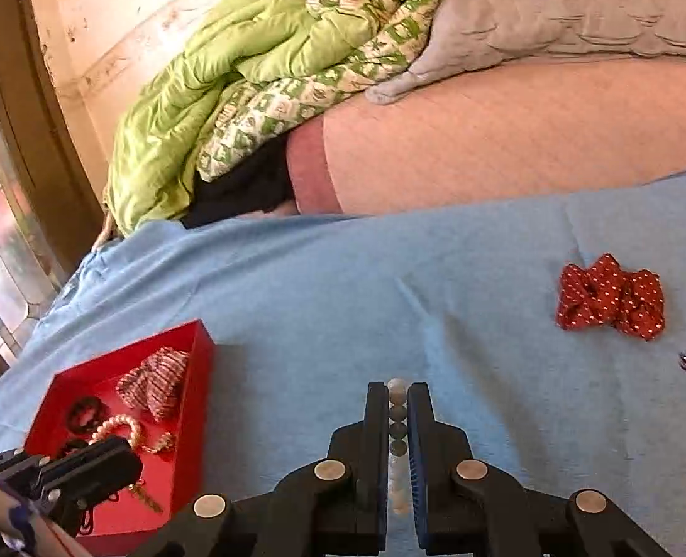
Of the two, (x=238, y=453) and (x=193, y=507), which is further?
(x=238, y=453)

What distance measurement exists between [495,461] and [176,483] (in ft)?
0.687

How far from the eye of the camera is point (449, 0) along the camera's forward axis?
1.455ft

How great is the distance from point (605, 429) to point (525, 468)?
5.9 centimetres

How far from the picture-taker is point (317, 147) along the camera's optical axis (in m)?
0.607

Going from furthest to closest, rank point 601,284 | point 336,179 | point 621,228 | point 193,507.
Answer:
1. point 336,179
2. point 621,228
3. point 601,284
4. point 193,507

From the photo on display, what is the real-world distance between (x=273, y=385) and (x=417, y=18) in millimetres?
525

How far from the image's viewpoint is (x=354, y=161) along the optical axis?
583mm

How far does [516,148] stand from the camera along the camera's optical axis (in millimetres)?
485

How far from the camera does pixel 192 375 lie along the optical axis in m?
0.319

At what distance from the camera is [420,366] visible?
28.8 centimetres

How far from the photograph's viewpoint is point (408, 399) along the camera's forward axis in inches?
4.50

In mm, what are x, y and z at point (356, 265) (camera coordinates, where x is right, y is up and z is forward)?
(16, 15, 454)

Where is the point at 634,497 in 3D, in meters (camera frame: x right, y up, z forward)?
(0.156, -0.121, 0.140)

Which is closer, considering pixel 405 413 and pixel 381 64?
pixel 405 413

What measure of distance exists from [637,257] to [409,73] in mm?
404

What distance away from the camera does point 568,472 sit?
0.173 meters

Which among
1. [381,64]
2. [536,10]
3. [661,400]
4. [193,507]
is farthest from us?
[381,64]

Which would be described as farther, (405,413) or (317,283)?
(317,283)

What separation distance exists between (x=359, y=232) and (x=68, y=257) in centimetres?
106.0

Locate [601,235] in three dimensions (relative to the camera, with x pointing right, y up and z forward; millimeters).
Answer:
(276, 50, 347)

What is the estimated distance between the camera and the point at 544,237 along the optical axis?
0.382m

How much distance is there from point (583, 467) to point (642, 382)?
0.264 ft
